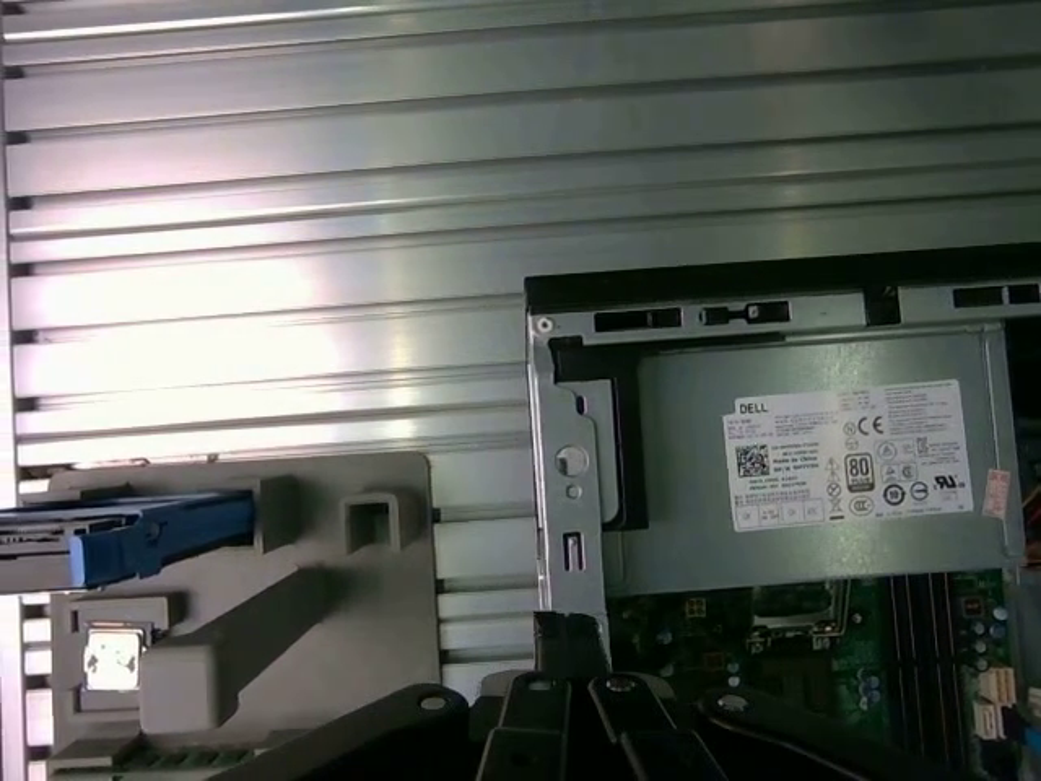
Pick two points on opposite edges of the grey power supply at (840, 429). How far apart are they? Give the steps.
Physical size: about 15.4 cm
Edges: (538, 448), (1012, 419)
Apparent size = sqrt((1012 - 538)^2 + (448 - 419)^2) = 475 px
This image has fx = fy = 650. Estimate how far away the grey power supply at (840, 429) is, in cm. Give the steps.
Depth = focal length * physical size / apparent size = 650 * 15.4 / 475 = 21.1 cm
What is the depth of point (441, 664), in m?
0.36
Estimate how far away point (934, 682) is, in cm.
33.3
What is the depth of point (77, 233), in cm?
37.5
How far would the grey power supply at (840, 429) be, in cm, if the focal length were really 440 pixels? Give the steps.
Depth = focal length * physical size / apparent size = 440 * 15.4 / 475 = 14.3 cm
